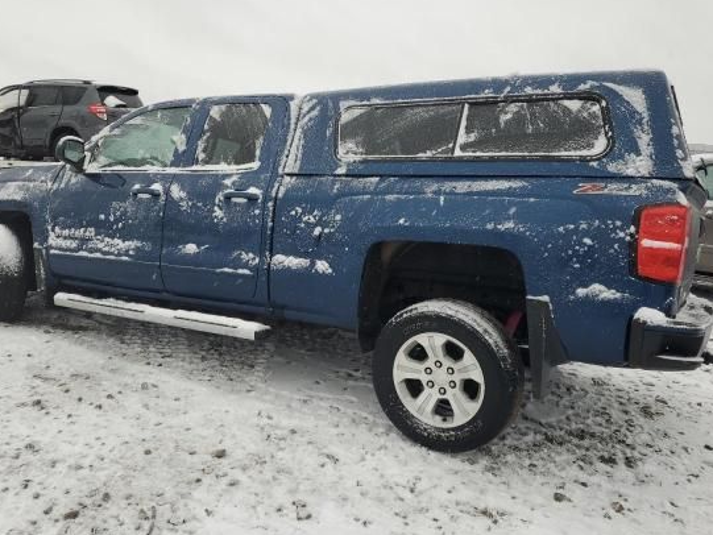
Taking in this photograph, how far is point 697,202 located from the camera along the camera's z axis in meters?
2.65

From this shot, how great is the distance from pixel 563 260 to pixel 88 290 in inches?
142

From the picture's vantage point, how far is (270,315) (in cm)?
323

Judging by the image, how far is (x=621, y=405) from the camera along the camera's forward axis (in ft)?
11.3

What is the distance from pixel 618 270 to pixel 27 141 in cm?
1025

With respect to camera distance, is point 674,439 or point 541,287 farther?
point 674,439

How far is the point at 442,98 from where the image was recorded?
278 centimetres

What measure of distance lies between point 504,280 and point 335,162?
1.18 meters

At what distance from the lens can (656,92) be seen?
7.61ft

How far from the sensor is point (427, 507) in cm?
223

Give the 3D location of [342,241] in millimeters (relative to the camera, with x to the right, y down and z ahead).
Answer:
(-82, -144, 2854)

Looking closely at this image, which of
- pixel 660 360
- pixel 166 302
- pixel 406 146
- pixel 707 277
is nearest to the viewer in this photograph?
pixel 660 360

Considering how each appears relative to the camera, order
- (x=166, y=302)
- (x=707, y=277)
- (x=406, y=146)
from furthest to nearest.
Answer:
(x=707, y=277) → (x=166, y=302) → (x=406, y=146)

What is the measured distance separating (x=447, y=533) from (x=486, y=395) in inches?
26.7

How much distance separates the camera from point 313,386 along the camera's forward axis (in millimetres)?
3397

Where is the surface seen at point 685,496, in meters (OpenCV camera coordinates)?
(1.57, 1.09, 2.46)

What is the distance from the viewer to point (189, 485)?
7.42 feet

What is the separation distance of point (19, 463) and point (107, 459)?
38 centimetres

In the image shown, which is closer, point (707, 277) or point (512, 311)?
point (512, 311)

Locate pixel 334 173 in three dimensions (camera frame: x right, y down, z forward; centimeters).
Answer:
(-13, -55, 296)

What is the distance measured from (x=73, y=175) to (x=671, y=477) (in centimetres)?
443

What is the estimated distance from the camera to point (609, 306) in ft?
7.59

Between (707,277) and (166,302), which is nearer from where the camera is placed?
(166,302)
